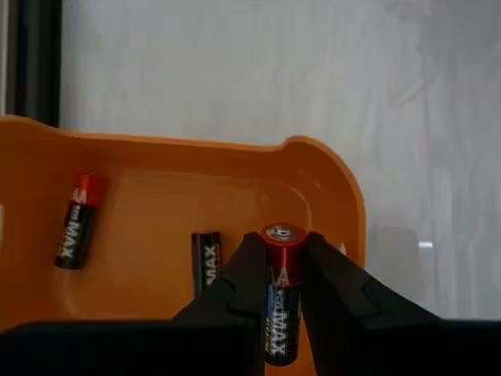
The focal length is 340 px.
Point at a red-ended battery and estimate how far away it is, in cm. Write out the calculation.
Pixel: (91, 186)
Edges: (67, 269), (93, 174)
Apparent size = √((93 - 67)² + (269 - 174)²) = 98 px
Actual size ≈ 4.8 cm
Depth = focal length · actual size / apparent size = 340 · 4.8 / 98 = 16.7 cm
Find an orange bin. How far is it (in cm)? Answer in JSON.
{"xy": [190, 186], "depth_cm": 16.6}
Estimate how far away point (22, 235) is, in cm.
15.1
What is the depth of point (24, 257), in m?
0.15
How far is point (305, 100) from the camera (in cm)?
16.4
